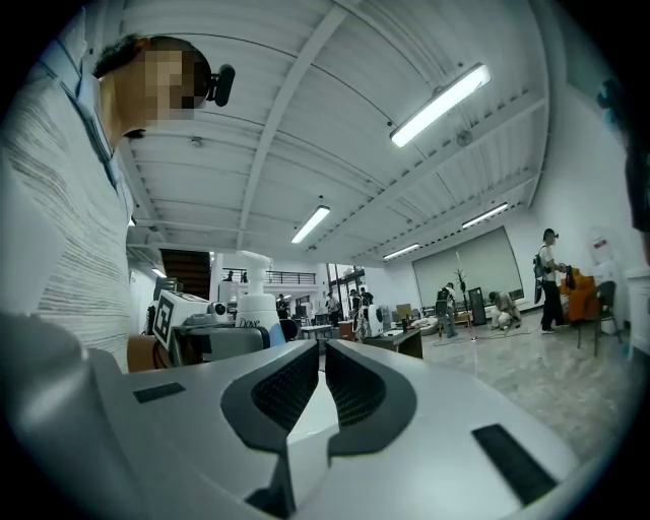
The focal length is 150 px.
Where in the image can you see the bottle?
(253, 307)

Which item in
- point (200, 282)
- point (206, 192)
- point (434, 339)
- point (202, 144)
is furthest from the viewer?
point (200, 282)

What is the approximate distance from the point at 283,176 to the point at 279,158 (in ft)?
0.927

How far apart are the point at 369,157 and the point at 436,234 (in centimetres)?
372.2

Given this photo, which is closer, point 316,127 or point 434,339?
point 316,127

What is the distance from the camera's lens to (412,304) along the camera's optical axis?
15.832 feet

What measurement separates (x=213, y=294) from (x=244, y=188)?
2.717 m

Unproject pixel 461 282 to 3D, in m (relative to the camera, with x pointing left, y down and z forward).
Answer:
(-4.383, 0.583, 3.714)

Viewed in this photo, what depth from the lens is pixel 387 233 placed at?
3.867 meters

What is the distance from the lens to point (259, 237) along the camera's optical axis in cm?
340.5

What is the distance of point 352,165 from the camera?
1829 mm

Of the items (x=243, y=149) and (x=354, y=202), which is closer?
(x=243, y=149)

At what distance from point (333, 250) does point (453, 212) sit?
3.365 meters

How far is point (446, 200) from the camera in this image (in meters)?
2.542

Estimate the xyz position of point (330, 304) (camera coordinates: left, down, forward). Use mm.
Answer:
(-379, 1438, 5345)

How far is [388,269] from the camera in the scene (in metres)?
5.567

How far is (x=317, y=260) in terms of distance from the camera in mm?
4630

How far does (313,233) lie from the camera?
3.530 m
